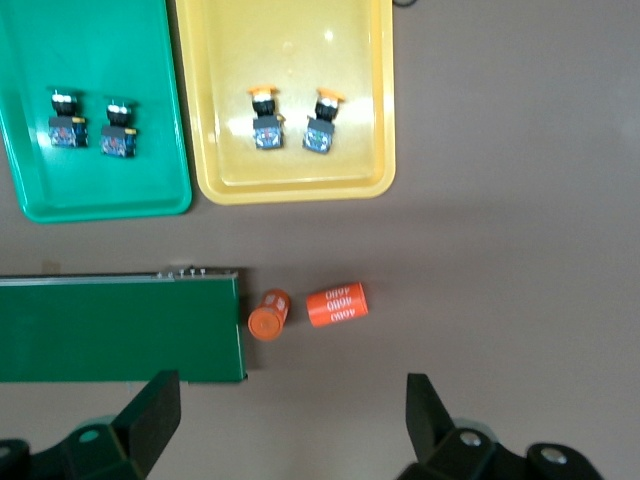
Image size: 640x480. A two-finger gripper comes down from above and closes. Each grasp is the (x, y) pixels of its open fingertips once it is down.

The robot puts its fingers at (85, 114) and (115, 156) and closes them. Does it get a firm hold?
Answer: No

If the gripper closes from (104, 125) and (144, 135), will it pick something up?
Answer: Yes

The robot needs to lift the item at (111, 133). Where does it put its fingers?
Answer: [[105, 121], [144, 131]]

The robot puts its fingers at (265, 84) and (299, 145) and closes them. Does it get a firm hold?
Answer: No

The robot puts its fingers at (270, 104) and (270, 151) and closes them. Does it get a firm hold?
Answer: No

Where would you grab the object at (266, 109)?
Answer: [[249, 121], [289, 118]]

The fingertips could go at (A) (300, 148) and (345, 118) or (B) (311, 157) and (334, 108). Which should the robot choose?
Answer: A

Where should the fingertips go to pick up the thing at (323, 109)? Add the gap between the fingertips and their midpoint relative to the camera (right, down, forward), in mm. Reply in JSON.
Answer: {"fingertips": [[303, 116], [343, 129]], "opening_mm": 55, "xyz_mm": [1, -157, 512]}

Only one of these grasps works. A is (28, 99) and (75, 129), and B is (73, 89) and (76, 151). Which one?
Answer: B

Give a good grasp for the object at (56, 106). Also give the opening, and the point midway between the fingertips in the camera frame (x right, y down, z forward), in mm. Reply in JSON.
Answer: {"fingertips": [[69, 152], [75, 89]], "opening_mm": 87, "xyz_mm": [-347, -166, 533]}

